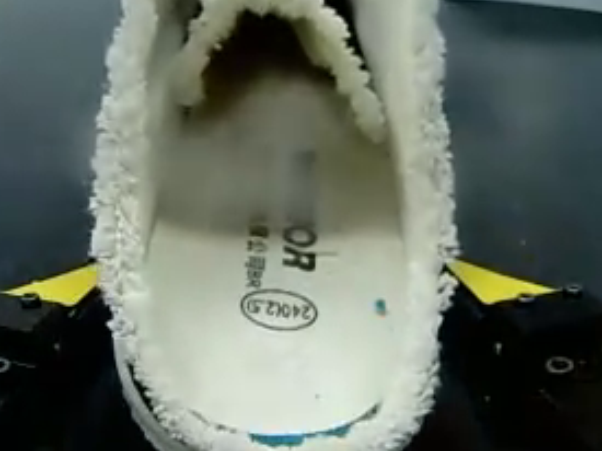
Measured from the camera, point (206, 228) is 11.1 cm away.
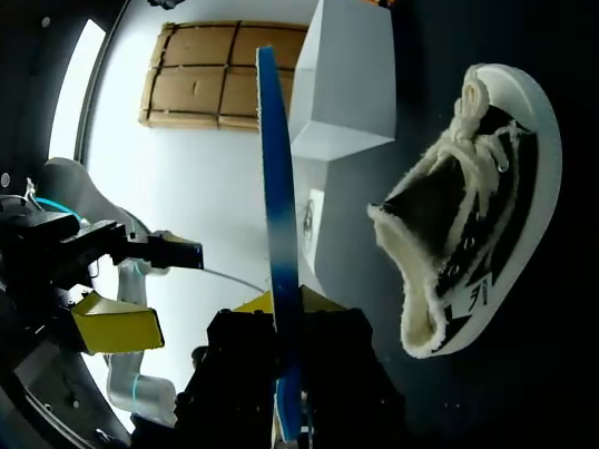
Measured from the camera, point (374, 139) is 35.7 cm away.
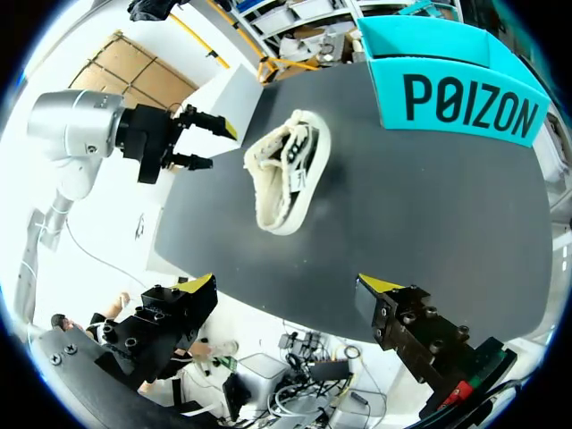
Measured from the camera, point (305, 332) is 84.2 cm away.
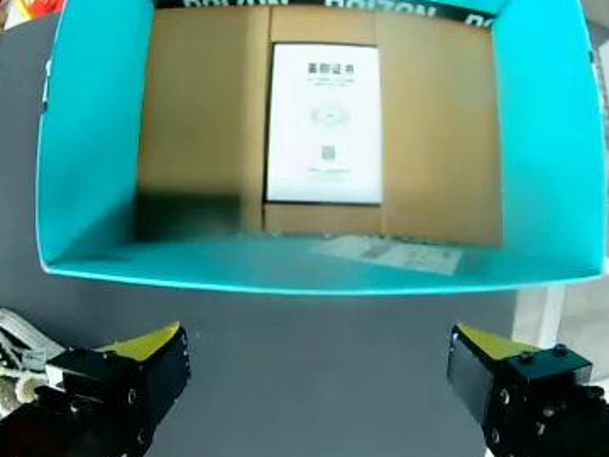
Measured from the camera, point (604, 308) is 49.5 cm away.
